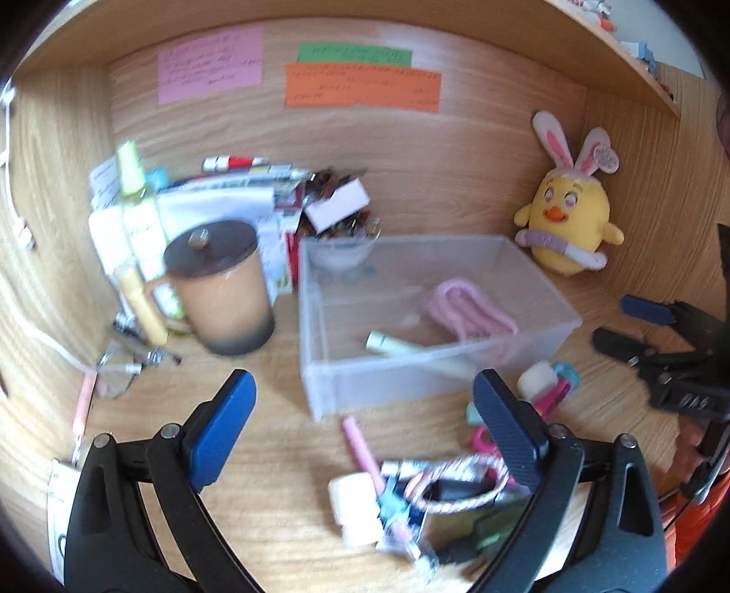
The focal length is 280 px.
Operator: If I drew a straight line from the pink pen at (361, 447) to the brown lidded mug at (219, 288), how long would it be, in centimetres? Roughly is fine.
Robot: 16 cm
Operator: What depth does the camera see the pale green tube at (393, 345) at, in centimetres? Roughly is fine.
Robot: 25 cm
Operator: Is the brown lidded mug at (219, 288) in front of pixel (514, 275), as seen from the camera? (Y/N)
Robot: Y
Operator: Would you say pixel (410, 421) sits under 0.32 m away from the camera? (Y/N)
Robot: Y
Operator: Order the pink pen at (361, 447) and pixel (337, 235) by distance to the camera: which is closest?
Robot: The pink pen at (361, 447)
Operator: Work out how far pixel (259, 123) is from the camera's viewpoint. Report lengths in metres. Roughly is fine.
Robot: 0.29 m
